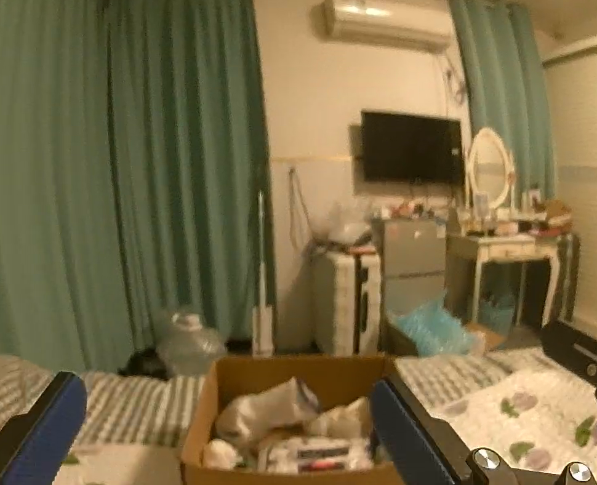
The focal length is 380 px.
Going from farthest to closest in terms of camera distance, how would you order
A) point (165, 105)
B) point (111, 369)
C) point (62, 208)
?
point (165, 105), point (111, 369), point (62, 208)

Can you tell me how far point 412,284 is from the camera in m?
1.988

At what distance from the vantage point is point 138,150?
2.064 metres

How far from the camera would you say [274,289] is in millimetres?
2282

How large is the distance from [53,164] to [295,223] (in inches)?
54.77

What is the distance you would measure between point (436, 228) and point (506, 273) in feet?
2.866

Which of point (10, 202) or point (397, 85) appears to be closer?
point (10, 202)

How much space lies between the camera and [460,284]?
2.291 metres

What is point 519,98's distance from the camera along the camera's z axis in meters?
2.363

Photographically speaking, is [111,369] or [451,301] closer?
[111,369]

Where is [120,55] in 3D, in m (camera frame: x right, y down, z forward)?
(-1.022, -1.180, 1.944)

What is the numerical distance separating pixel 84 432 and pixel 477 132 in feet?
8.851

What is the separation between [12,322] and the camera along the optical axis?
2.902 ft

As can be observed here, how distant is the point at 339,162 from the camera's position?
2.257 m

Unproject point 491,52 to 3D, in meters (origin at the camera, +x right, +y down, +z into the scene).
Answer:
(1.482, -1.394, 2.284)

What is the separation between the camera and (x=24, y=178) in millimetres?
1023

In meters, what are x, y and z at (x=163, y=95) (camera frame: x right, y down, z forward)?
(-0.781, -0.911, 2.086)

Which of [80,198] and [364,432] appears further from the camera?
[80,198]

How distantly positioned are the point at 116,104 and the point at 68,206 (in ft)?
2.993

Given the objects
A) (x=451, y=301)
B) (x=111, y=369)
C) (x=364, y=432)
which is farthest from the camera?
(x=451, y=301)

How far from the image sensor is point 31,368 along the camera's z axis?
557mm

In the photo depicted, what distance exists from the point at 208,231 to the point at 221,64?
3.428ft

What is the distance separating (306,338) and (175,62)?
1904mm
